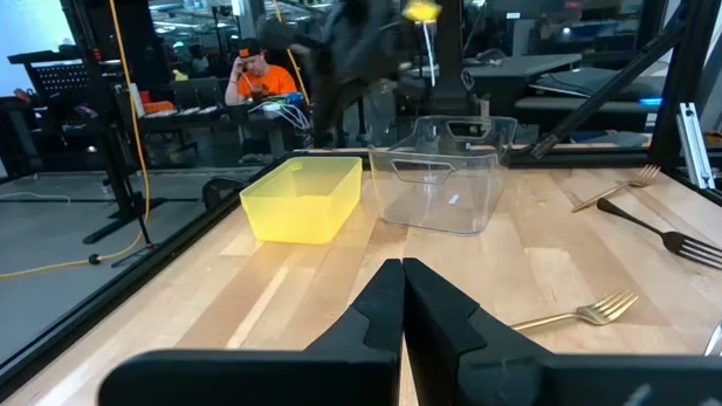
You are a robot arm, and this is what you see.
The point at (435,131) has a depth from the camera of 63 cm.
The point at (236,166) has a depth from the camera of 359 cm.
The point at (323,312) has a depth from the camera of 37 cm.
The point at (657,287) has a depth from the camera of 36 cm.
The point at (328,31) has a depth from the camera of 38 cm.
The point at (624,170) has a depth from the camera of 66 cm.
